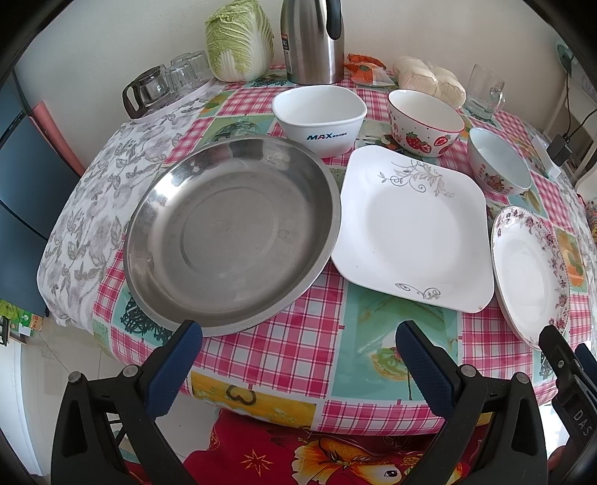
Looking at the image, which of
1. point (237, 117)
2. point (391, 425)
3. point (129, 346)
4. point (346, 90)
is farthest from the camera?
point (237, 117)

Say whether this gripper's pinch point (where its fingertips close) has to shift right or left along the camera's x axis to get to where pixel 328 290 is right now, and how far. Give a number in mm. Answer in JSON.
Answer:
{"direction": "right", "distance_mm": 27}

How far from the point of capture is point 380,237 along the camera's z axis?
20.8 centimetres

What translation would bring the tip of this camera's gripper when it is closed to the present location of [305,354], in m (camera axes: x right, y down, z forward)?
(0.007, 0.044, 0.042)

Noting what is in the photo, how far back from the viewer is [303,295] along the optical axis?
0.648 feet

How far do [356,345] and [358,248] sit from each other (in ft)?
0.271

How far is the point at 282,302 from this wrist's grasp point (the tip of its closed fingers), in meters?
0.034

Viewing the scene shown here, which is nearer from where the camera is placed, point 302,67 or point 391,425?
point 391,425

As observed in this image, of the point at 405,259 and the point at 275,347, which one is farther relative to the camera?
the point at 405,259

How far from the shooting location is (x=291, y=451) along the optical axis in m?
0.184

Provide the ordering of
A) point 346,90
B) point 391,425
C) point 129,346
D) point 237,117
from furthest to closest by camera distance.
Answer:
point 237,117 → point 346,90 → point 129,346 → point 391,425

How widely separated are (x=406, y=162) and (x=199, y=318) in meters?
0.271

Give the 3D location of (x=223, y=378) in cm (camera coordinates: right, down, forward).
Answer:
(-6.3, 10.4, 16.8)

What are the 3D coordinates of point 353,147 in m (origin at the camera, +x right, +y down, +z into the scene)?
(0.074, -0.145, 0.274)

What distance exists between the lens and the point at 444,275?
0.607 feet

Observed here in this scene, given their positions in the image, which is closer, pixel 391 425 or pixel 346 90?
pixel 391 425

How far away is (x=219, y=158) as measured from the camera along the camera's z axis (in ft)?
0.861

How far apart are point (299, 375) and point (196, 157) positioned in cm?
27.2

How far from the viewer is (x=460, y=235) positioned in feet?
0.658

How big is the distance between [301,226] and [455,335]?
0.186 metres

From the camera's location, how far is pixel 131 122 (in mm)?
421

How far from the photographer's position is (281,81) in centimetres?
39.3

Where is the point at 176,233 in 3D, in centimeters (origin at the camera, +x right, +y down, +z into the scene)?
(-14.1, -2.6, 24.0)

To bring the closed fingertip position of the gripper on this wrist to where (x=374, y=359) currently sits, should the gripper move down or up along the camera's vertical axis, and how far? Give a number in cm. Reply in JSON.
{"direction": "down", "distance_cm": 4.9}

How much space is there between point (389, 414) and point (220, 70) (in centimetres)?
62.5

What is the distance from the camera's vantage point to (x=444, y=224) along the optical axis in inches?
8.23

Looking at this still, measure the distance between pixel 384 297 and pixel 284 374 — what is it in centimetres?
10.8
